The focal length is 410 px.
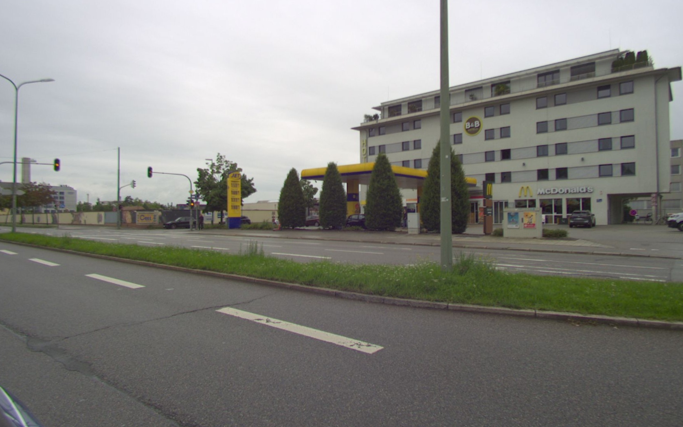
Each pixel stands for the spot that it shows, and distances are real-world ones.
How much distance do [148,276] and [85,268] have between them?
128 inches

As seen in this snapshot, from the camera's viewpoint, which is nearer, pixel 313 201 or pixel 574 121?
pixel 574 121

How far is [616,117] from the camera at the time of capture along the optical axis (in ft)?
139

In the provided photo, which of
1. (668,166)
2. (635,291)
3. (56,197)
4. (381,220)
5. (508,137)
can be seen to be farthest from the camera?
(56,197)

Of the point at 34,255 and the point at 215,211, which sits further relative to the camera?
the point at 215,211

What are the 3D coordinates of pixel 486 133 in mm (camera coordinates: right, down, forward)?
(18251, -9797, 51378)

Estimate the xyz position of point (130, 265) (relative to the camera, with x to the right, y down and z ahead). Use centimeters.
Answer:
(-621, 149, 1187)

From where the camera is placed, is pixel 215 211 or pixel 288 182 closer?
pixel 288 182

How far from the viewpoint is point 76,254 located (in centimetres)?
1526

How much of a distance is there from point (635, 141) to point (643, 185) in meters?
4.42

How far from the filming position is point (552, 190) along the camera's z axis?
4640cm

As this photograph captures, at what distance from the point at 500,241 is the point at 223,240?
20.3 metres

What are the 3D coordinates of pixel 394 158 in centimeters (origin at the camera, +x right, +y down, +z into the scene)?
(792, -786, 6011)

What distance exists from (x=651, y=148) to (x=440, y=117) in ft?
147

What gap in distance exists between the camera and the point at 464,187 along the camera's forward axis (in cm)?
2686

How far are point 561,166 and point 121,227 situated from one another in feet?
193

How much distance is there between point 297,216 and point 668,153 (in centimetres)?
3669

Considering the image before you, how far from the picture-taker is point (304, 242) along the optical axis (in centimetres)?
2730

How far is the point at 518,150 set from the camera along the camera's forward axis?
1923 inches

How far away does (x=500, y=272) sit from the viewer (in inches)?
276

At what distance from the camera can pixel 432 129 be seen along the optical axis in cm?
5616

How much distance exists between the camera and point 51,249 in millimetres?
17613

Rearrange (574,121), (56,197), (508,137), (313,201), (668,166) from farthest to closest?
(56,197)
(313,201)
(508,137)
(574,121)
(668,166)
